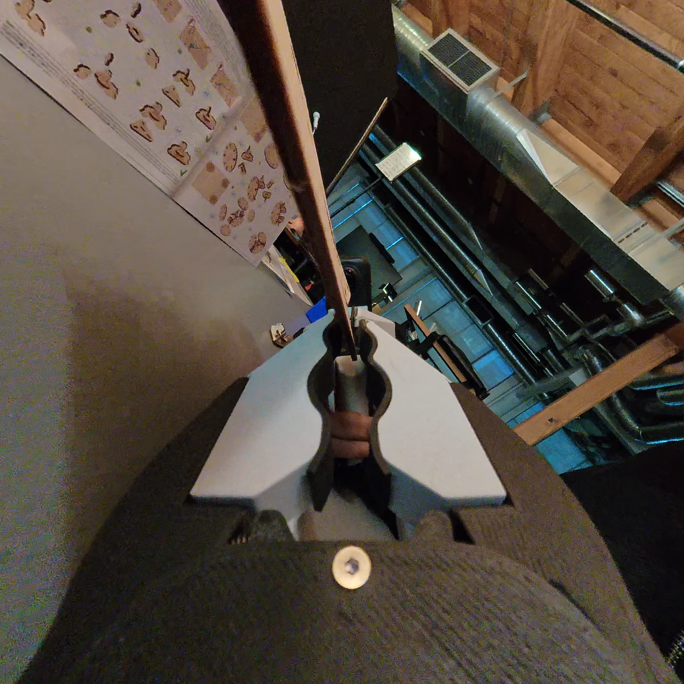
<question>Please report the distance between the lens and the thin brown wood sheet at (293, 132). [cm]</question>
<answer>5.3 cm</answer>
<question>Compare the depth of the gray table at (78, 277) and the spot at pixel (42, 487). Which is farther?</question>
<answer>the gray table at (78, 277)</answer>
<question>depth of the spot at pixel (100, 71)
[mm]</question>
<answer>284 mm</answer>
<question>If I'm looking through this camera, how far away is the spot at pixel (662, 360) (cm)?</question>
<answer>244.9 cm</answer>
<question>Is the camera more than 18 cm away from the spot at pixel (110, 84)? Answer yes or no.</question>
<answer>yes</answer>
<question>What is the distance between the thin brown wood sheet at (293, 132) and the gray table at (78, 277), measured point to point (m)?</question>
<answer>0.163 m</answer>
